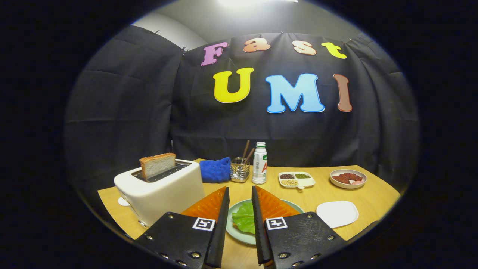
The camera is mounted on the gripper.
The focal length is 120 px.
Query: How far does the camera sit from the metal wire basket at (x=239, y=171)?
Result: roughly 50.8 cm
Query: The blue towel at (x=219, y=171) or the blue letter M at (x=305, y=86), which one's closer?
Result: the blue towel
